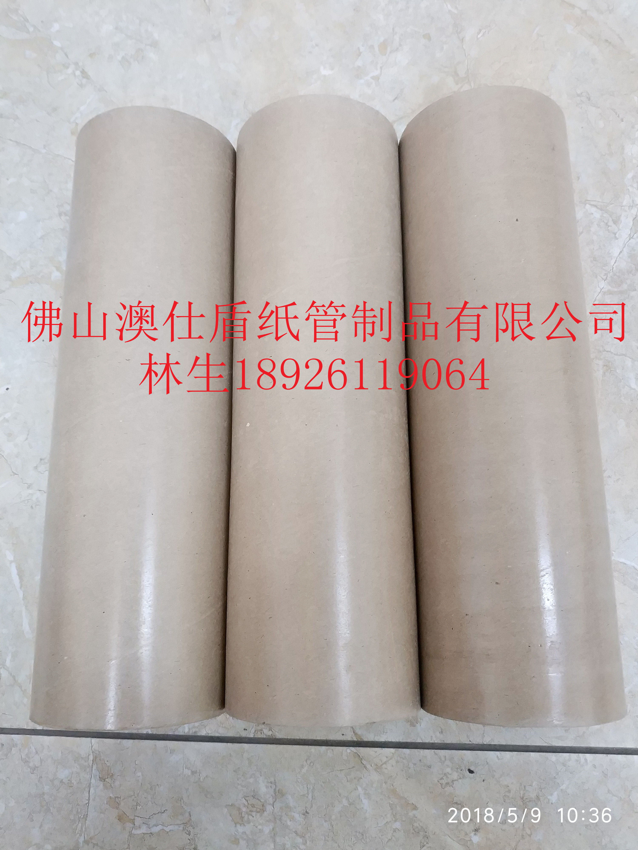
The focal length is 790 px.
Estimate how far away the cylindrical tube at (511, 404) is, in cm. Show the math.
Edges: (491, 88), (523, 724)
True span ≈ 34.6 cm
Span in the image = √((523 − 491)² + (724 − 88)²) = 637 px
Depth = focal length × true span ÷ span in the image = 790 × 34.6 ÷ 637 = 42.9 cm
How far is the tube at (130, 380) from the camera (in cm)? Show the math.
Edges: (142, 106), (126, 728)
True span ≈ 34.6 cm
Span in the image = √((142 − 126)² + (728 − 106)²) = 622 px
Depth = focal length × true span ÷ span in the image = 790 × 34.6 ÷ 622 = 43.9 cm
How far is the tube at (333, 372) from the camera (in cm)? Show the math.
Edges: (322, 95), (322, 724)
True span ≈ 34.6 cm
Span in the image = 724 − 95 = 629 px
Depth = focal length × true span ÷ span in the image = 790 × 34.6 ÷ 629 = 43.5 cm
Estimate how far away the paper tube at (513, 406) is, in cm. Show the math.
Edges: (469, 88), (529, 725)
True span ≈ 34.7 cm
Span in the image = √((529 − 469)² + (725 − 88)²) = 640 px
Depth = focal length × true span ÷ span in the image = 790 × 34.7 ÷ 640 = 42.8 cm
